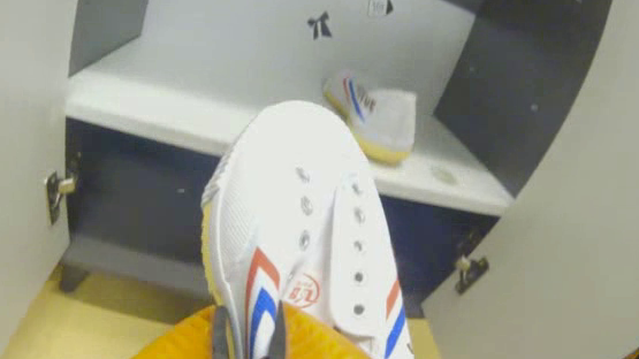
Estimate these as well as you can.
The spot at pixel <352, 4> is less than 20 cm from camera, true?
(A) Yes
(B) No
B
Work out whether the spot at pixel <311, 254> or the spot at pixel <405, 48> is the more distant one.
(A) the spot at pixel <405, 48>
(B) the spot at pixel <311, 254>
A
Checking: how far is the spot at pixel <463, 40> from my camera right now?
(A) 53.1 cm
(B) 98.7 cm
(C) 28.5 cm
A
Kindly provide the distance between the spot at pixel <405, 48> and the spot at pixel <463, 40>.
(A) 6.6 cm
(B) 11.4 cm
B
